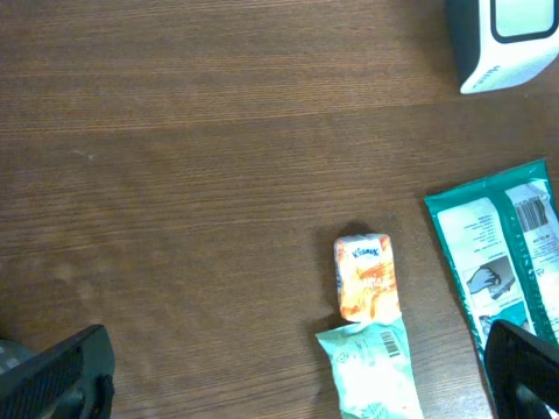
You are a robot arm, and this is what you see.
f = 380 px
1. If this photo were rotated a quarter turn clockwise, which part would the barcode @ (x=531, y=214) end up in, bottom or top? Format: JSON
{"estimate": "bottom"}
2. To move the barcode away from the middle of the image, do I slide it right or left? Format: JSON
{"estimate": "right"}
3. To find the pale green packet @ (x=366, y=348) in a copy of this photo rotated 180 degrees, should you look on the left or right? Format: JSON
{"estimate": "left"}
